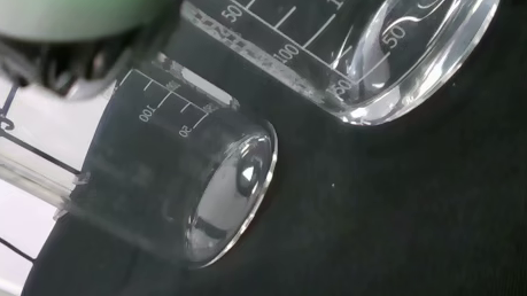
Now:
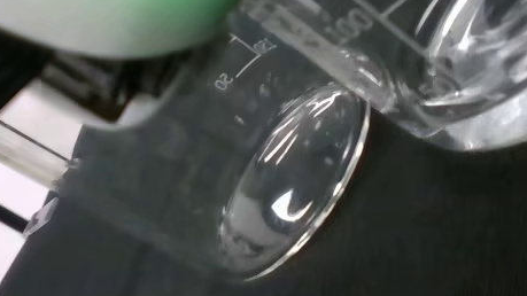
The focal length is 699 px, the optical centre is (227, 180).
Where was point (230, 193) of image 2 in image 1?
[193, 209]
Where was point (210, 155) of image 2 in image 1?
[177, 182]
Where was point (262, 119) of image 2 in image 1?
[213, 156]
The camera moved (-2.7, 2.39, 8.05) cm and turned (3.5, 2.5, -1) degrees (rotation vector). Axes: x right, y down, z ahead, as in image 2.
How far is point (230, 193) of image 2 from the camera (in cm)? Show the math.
In image 1: (193, 209)
Lens distortion: small
With the camera's turn undone = (193, 209) rotated by (-3.5, -2.5, 1) degrees = (161, 251)
Disparity in x = 161 - 230 = -69 px
Pixels from centre = 161 - 227 = -66 px
Depth = (focal length * move right - pixels from centre * move ahead) / disparity = (699 * (-2.7) - (-66) * 8.05) / (-69) = (-1887.3 - (-531.3)) / (-69) = -1356 / (-69) = 19.7 cm
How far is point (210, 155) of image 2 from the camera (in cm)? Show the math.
In image 1: (177, 182)
Lens distortion: small
With the camera's turn undone = (177, 182) rotated by (-3.5, -2.5, 1) degrees = (146, 224)
Disparity in y = 224 - 155 = 69 px
Pixels from centre = 224 - 180 = 44 px
Depth = (focal length * move down - pixels from centre * move ahead) / disparity = (699 * 2.39 - 44 * 8.05) / 69 = (1670.61 - 354.2) / 69 = 1316.41 / 69 = 19.1 cm
